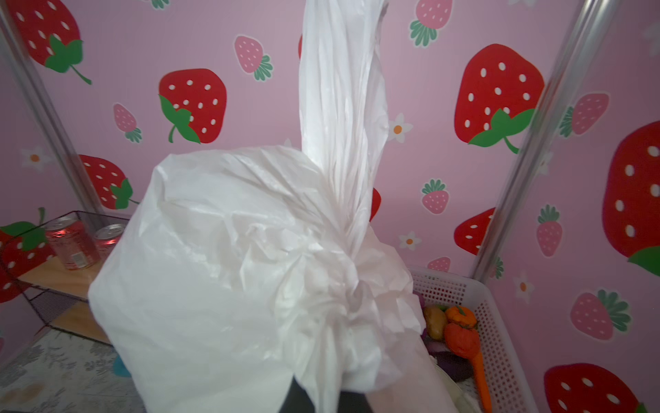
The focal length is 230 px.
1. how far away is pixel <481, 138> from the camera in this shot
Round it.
52 centimeters.
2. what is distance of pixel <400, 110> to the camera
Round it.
52 centimeters.
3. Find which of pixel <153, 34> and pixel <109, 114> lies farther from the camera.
Pixel <109, 114>.
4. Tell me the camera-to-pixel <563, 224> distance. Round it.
43 centimeters.
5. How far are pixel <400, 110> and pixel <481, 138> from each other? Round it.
19 centimeters.
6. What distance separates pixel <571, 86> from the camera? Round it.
43 centimeters.
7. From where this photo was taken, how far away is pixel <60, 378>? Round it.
52 centimeters.
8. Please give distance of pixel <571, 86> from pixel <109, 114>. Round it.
106 centimeters.
